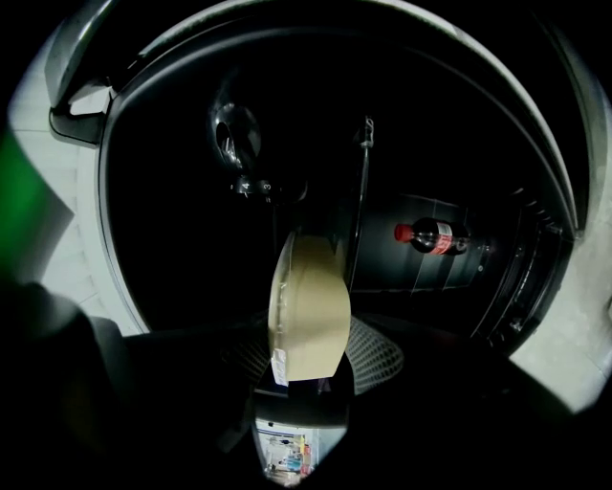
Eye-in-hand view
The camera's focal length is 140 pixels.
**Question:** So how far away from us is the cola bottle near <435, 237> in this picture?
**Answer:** 18.8 centimetres

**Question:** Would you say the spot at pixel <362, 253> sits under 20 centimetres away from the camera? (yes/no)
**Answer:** No

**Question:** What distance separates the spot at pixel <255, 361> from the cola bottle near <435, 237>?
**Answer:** 27.5 centimetres

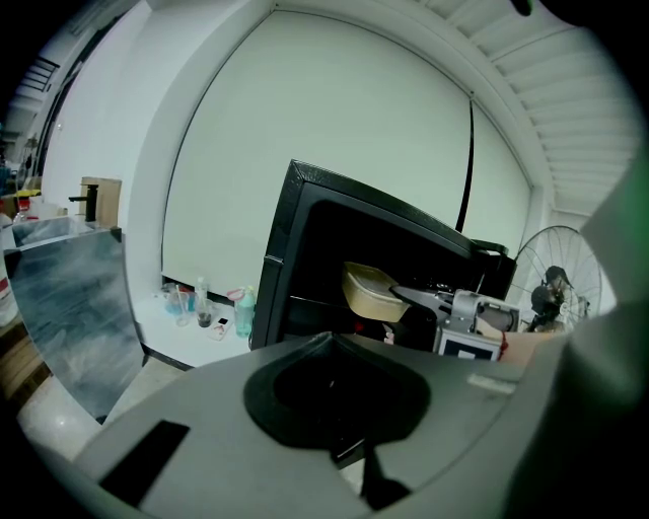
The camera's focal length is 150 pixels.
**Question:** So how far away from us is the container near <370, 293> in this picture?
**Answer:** 23.3 centimetres

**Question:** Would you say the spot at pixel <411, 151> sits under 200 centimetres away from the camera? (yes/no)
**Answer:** Yes

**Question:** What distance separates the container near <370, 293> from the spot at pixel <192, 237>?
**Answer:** 87.8 centimetres

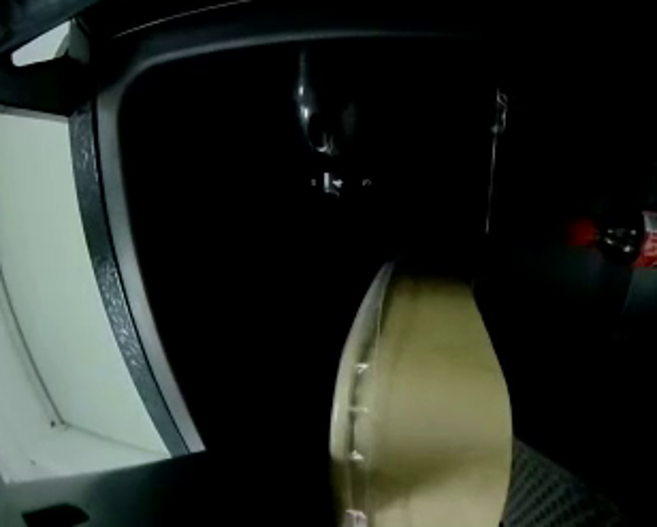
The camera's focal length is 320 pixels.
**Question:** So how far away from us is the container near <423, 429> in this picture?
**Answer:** 7.6 centimetres

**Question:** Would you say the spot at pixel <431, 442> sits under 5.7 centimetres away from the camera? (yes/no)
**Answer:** No

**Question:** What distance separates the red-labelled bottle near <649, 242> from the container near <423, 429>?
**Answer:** 28.6 centimetres

